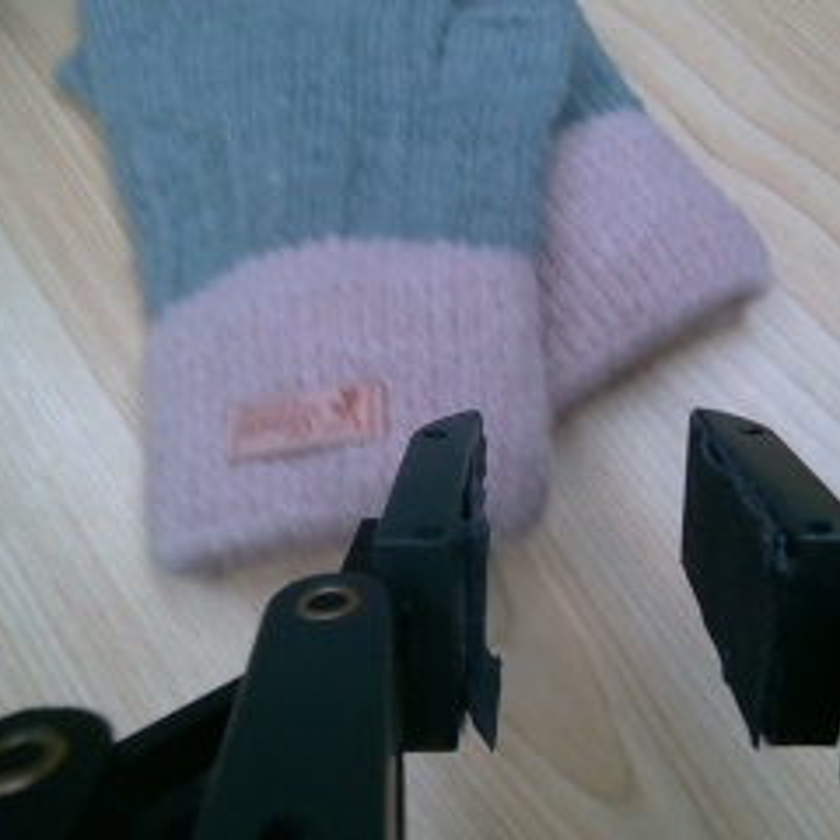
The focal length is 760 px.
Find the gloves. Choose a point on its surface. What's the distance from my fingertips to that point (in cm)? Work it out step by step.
Where the fingertips would meet: at (580, 464), depth ≈ 11.2 cm
Gloves: at (341, 211), depth ≈ 15.3 cm
Ahead = object depth - fingertip depth = 15.3 - 11.2 = 4.1 cm
Right of the fingertips ≈ -4.5 cm
Down from the fingertips ≈ -4.8 cm
Straight-line distance = √(ahead² + right² + down²) = √(4.1² + (-4.5)² + (-4.8)²) = 7.8 cm
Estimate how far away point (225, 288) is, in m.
0.15
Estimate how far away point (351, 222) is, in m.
0.15
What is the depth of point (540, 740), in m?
0.14
